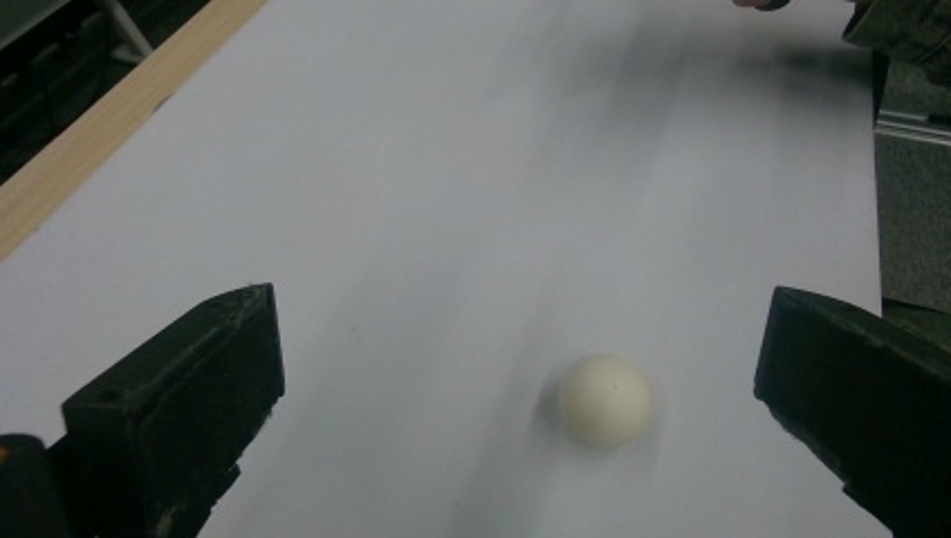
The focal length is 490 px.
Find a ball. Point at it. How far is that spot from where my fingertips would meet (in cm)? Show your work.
Where the fingertips would meet: pixel (519, 296), depth ≈ 11.2 cm
Ball: pixel (606, 397), depth ≈ 20.1 cm
Forward = object depth - fingertip depth = 20.1 - 11.2 = 8.9 cm
Right of the fingertips ≈ 4.5 cm
Down from the fingertips ≈ 4.7 cm
Total distance = sqrt(forward^2 + right^2 + down^2) = sqrt(8.9^2 + 4.5^2 + 4.7^2) = 11.0 cm
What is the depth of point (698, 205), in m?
0.288
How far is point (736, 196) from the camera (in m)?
0.290
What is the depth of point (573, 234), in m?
0.284
